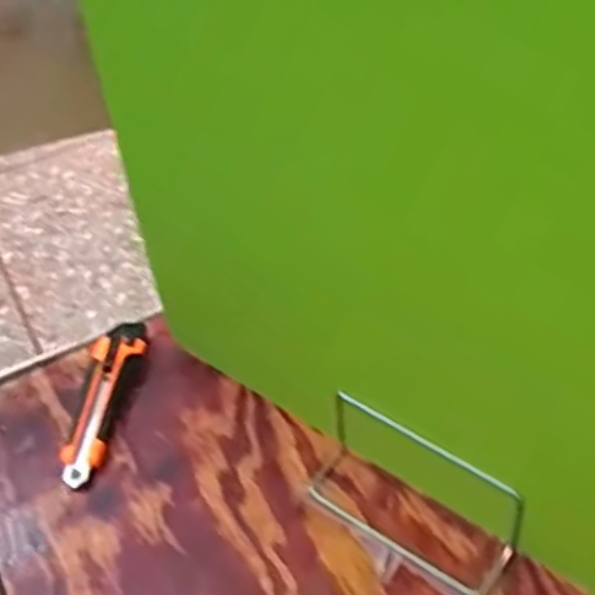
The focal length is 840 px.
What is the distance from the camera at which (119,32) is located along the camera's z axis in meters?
0.696

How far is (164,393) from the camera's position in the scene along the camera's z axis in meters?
0.716

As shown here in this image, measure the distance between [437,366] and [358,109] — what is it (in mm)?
326

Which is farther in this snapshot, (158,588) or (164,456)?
(164,456)

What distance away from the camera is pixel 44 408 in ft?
2.346

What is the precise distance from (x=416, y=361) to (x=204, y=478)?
422 millimetres

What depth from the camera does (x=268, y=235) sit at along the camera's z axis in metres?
0.918

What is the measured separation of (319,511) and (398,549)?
0.064 m

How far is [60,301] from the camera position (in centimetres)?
173.3

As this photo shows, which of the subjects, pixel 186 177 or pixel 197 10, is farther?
pixel 186 177

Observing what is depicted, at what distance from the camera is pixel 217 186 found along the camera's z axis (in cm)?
85.7

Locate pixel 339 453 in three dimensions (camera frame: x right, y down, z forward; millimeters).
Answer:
(33, 122, 661)

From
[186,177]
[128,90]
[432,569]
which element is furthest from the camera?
[186,177]

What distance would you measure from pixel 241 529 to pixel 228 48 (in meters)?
0.431

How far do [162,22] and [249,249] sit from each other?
0.276m

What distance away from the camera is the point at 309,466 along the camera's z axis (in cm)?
65.3

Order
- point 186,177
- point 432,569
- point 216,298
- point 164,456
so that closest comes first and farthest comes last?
point 432,569 → point 164,456 → point 186,177 → point 216,298

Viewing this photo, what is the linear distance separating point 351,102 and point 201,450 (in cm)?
40.9

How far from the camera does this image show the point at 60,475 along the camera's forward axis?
66.3 centimetres

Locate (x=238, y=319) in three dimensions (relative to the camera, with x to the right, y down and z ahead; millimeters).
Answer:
(-66, 24, 949)

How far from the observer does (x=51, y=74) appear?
954 mm

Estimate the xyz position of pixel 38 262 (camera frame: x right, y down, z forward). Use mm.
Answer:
(-542, -73, 1776)
